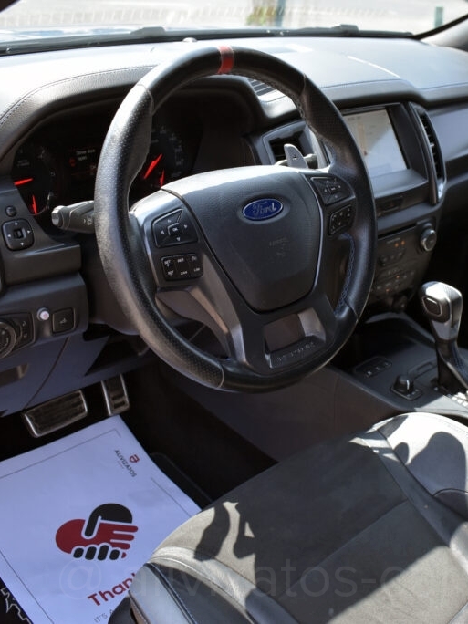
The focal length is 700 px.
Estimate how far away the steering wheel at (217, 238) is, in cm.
78.8
